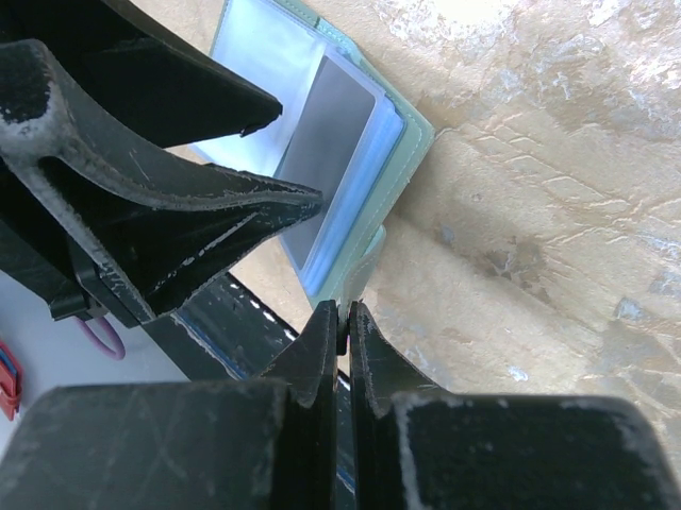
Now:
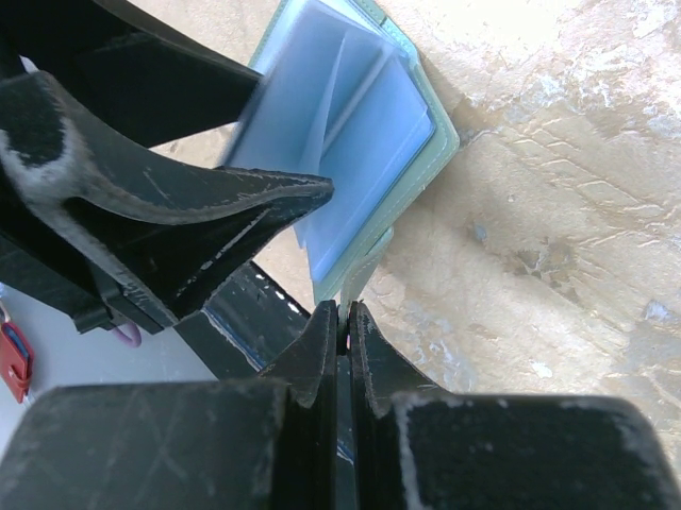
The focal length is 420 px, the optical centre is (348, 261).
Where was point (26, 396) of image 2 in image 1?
[17, 413]
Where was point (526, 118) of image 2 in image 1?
[486, 114]
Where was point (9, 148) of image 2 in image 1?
moved
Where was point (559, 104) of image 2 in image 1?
[519, 98]
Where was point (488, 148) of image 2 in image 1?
[451, 146]
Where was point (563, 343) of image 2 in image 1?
[537, 345]
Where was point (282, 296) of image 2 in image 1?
[257, 306]
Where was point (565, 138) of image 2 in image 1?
[527, 133]
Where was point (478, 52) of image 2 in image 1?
[435, 47]
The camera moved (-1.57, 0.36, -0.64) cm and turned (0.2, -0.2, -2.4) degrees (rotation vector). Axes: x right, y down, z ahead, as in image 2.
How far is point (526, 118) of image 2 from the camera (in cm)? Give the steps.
Same point in image 1: (486, 114)
Lens distortion: small
With the camera's turn undone = (486, 114) rotated by (-0.2, 0.2, 2.4) degrees = (493, 121)
Shift in x = 493 - 526 = -33 px
Pixels from centre = 493 - 348 = 145 px
Depth = (focal length * move right - pixels from centre * move ahead) / shift = (420 * (-1.57) - 145 * (-0.64)) / (-33) = (-659.4 - (-92.8)) / (-33) = -566.6 / (-33) = 17.2 cm
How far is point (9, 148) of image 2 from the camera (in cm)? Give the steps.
Same point in image 1: it moved, so can't triangulate
Depth: about 6.1 cm
